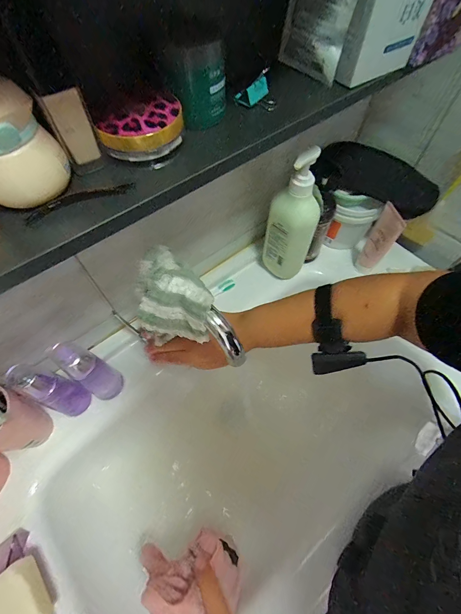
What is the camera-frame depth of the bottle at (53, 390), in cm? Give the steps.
Edge pixels: (5, 372), (90, 405)
True span across the view ≈ 13.3 cm
Span in pixels = √((90 - 5)² + (405 - 372)²) = 91 px
Focal length ≈ 300 px
Distance from the camera = focal length · true span / span in pixels = 300 · 13.3 / 91 = 43.8 cm
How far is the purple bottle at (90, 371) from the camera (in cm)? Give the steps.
Edge pixels: (55, 344), (119, 394)
True span across the view ≈ 12.2 cm
Span in pixels = √((119 - 55)² + (394 - 344)²) = 81 px
Distance from the camera = focal length · true span / span in pixels = 300 · 12.2 / 81 = 45.2 cm
